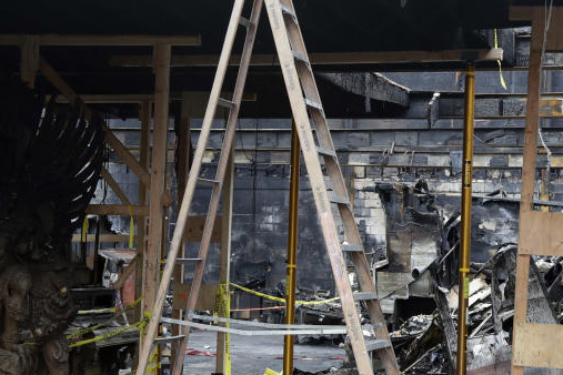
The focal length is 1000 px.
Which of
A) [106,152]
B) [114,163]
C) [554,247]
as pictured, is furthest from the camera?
[114,163]

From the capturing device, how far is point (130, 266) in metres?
12.1

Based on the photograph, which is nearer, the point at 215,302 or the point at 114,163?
the point at 215,302

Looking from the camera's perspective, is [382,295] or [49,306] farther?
[382,295]

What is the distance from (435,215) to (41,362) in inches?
383

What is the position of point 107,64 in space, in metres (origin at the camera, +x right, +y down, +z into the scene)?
(-1.92, -1.35, 11.05)

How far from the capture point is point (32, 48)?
966 centimetres

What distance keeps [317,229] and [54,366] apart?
19.9m

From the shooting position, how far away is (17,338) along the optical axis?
29.3 feet

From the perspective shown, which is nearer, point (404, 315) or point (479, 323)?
point (479, 323)

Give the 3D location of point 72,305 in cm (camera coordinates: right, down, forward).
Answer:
(-196, 111, 932)

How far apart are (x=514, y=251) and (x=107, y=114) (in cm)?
614

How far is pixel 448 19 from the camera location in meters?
9.01

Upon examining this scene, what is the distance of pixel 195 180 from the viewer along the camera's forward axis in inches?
267

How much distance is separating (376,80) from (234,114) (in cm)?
552

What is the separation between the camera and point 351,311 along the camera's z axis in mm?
5979

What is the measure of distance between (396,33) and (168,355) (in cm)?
902

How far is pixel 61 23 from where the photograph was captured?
9640 mm

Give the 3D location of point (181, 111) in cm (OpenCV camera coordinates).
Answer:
(-123, -93, 1232)

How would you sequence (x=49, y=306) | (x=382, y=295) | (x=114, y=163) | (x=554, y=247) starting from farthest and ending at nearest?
(x=114, y=163), (x=382, y=295), (x=49, y=306), (x=554, y=247)

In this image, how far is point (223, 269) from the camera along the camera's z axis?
12.7m

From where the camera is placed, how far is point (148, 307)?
9.52m

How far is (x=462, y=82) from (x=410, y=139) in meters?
5.13
